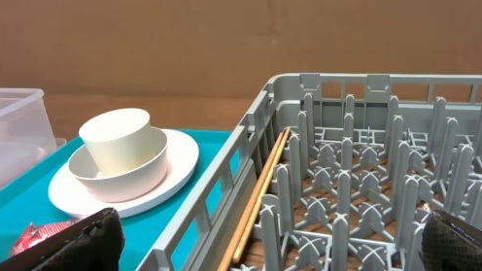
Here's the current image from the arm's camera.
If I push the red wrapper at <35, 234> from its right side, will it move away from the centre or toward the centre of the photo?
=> away from the centre
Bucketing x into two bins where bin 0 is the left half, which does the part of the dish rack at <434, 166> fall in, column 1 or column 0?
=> column 1
